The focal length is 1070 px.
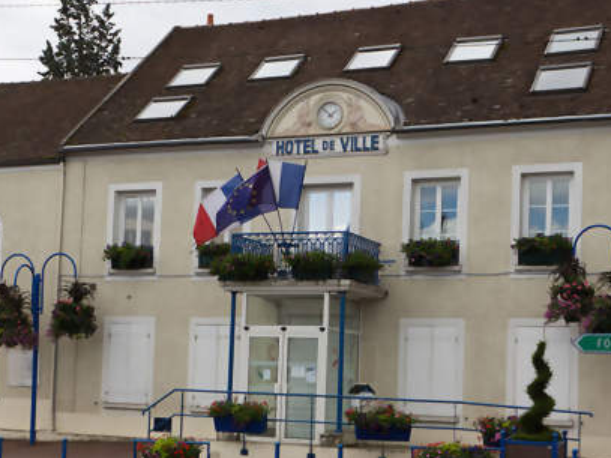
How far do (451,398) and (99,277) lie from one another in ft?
26.0

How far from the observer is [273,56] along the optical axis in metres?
24.0

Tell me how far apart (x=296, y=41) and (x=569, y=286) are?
31.8 feet

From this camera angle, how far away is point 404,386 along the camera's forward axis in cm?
1953

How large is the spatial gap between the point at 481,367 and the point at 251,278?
4.42 meters

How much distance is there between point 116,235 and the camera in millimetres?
22550

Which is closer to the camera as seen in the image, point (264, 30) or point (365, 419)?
point (365, 419)

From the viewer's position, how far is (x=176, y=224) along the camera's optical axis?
21875mm

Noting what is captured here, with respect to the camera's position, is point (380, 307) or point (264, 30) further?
point (264, 30)

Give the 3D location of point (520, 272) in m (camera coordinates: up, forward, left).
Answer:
(-0.78, 18.95, -3.84)

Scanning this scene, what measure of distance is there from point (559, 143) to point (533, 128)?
1.78ft

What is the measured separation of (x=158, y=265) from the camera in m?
21.9

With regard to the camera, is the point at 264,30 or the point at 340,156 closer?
the point at 340,156

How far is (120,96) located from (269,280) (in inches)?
283

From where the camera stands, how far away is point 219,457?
17981mm

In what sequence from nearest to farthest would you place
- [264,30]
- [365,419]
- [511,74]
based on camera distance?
[365,419] < [511,74] < [264,30]

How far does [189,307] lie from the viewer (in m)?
21.5

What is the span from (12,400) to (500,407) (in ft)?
35.1

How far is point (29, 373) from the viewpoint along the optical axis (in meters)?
22.8

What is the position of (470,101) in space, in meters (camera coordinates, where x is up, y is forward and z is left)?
(2.41, 20.16, -3.12)

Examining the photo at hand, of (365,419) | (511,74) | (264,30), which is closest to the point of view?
(365,419)

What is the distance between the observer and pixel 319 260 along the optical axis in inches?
732

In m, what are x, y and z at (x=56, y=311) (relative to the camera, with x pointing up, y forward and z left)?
(-1.66, 21.56, 4.98)
